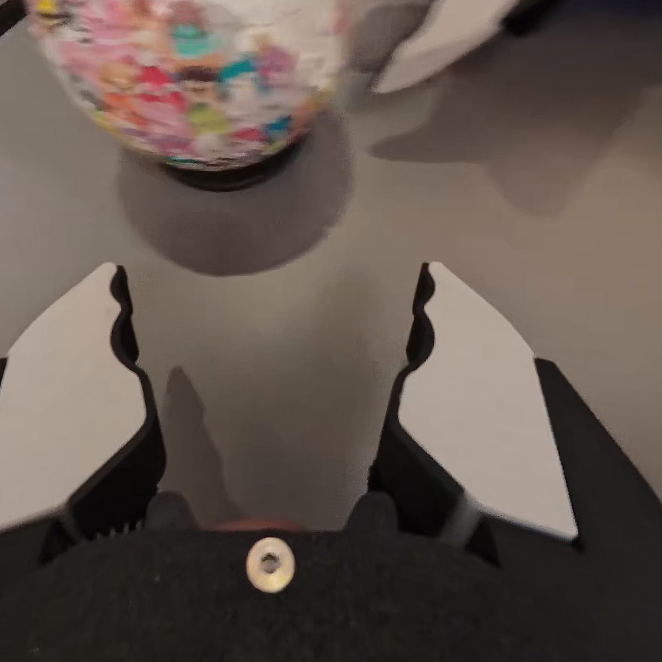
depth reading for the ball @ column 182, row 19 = 0.105 meters
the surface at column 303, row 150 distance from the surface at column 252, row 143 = 0.074 meters
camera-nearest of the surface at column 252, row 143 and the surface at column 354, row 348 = the surface at column 252, row 143
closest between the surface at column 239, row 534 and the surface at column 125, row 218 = the surface at column 239, row 534
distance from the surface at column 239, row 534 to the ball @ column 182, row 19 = 0.135 meters
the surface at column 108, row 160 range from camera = 0.205 meters
